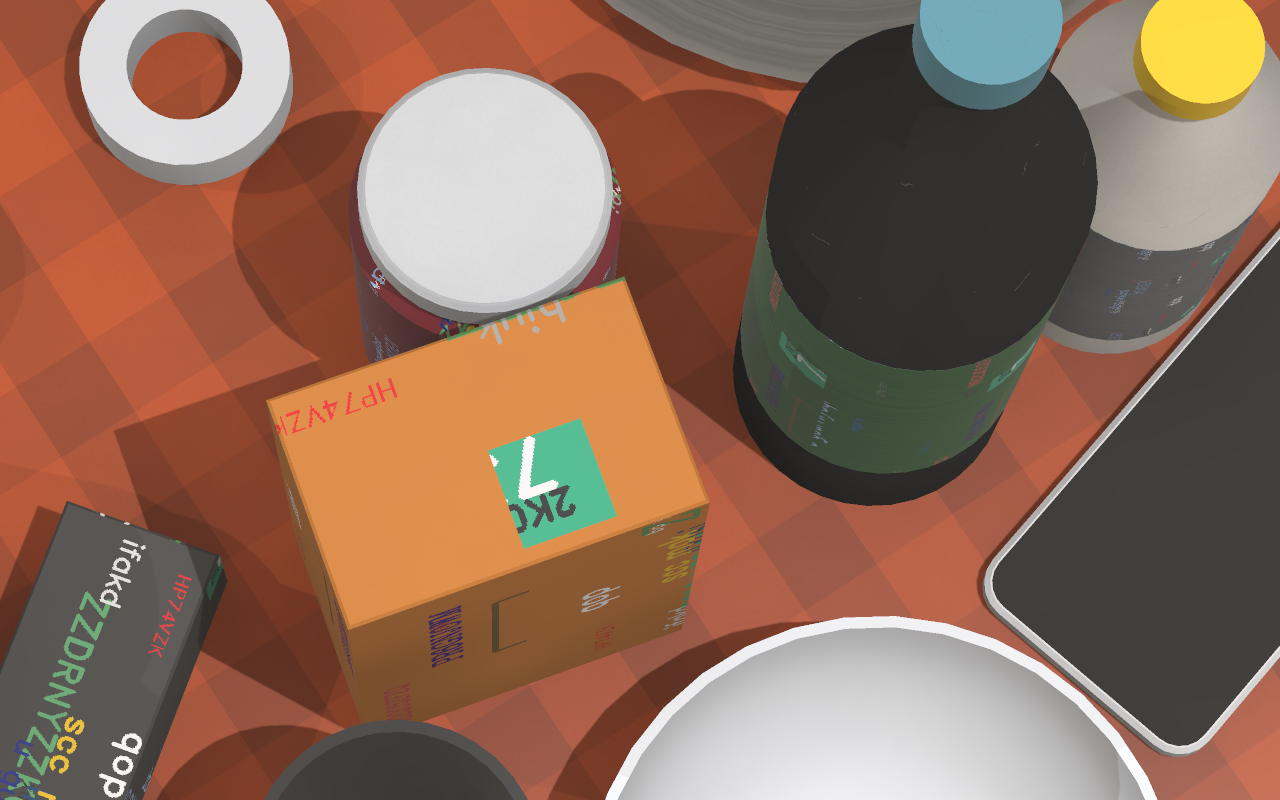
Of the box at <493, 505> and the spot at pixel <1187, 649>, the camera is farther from the spot at pixel <1187, 649>.
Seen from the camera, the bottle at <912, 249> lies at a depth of 0.981 m.
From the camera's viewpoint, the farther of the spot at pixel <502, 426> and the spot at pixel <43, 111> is the spot at pixel <43, 111>.
